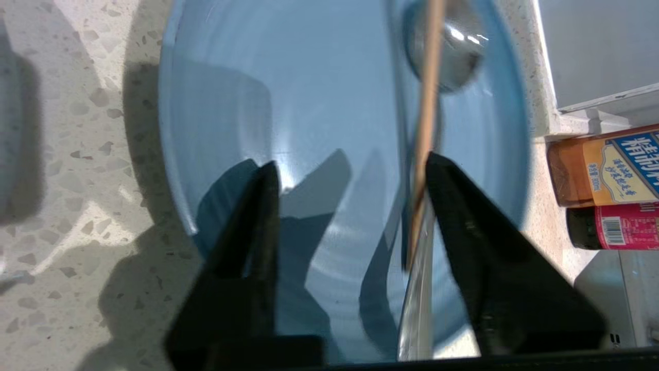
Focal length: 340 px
Pixel (431, 137) — depth? (in cm) Answer in JSON.
=> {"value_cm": 20.0}
What's the depth to pixel (28, 72)? (in cm) Answer in JSON.
=> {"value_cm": 9.9}
does the camera sit more than 9.5 centimetres from pixel (460, 86)
Answer in JSON.
=> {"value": true}
Length of the straight line joining pixel (28, 72) and pixel (431, 137)? (in cm) Answer in JSON.
=> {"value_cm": 18.1}
How far into the scene is pixel (337, 314), counting from the camera? (in cm) Answer in JSON.
=> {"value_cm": 15.7}
I need to know which of pixel (635, 44) and pixel (410, 104) is farther from the camera. Answer in JSON.
=> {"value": "pixel (635, 44)"}
Can you tell how far pixel (371, 34) is from the camera? (in cm) Answer in JSON.
=> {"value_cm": 18.4}
